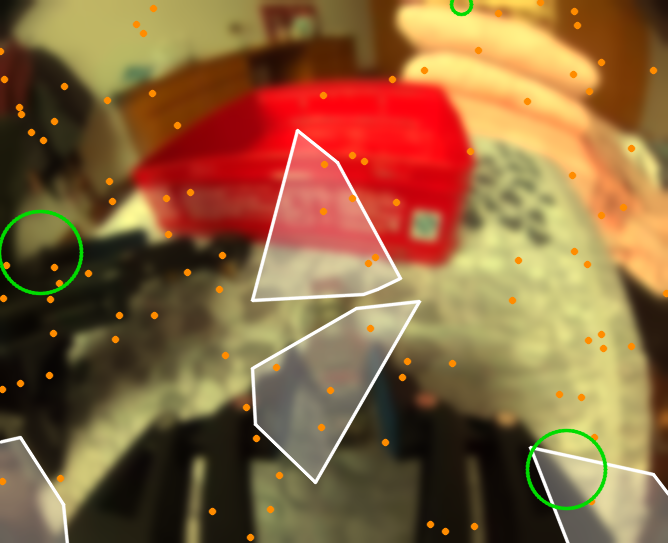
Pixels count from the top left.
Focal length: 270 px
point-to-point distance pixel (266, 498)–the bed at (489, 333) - 13.6 centimetres
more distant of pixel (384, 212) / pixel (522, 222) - pixel (522, 222)
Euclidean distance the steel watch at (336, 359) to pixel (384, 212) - 7.9 centimetres
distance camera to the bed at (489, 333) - 12.5 centimetres
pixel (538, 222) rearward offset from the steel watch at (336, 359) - 6.6 centimetres
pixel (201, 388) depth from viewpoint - 12.1 centimetres
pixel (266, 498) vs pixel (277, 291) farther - pixel (277, 291)
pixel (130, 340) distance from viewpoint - 14.3 centimetres
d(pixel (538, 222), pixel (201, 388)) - 26.9 centimetres
